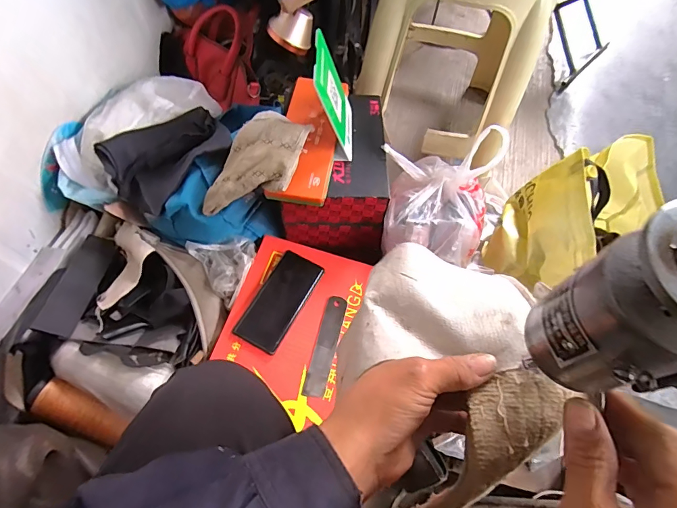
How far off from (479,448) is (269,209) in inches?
19.45

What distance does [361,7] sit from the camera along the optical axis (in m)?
0.722

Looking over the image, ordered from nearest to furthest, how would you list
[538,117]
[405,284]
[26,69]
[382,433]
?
1. [382,433]
2. [405,284]
3. [26,69]
4. [538,117]

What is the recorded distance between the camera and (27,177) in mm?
567

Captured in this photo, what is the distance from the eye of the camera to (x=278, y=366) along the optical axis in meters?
0.582

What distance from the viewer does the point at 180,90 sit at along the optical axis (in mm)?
654

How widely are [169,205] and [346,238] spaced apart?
11.18 inches

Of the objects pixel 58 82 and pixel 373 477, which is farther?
pixel 58 82

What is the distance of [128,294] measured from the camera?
0.575m

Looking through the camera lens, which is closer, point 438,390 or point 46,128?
point 438,390

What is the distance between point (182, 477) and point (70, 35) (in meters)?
0.635

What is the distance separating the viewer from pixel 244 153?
22.06 inches

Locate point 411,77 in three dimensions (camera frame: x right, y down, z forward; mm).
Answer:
(170, -414, 944)

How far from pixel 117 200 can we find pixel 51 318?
18.6 centimetres

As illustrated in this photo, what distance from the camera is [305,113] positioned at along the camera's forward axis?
62.4 centimetres

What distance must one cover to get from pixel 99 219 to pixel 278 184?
34.1 cm

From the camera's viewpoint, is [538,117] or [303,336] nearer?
[303,336]

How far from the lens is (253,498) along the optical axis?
232mm

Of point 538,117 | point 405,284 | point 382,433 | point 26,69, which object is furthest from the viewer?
point 538,117

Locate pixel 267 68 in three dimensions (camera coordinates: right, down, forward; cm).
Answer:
(-15.7, -41.0, 88.9)

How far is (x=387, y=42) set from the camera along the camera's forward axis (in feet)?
2.103

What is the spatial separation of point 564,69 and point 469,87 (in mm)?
236

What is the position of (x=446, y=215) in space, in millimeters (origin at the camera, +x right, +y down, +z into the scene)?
(166, -60, 619)
